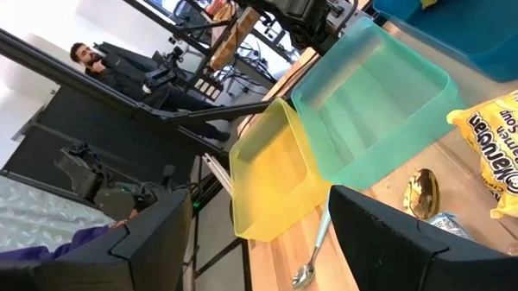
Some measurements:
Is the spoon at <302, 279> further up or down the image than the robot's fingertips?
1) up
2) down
2

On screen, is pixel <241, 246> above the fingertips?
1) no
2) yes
1

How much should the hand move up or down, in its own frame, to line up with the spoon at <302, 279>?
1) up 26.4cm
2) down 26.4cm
2

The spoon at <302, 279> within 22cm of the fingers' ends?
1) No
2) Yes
1

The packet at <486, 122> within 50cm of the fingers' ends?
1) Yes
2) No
1

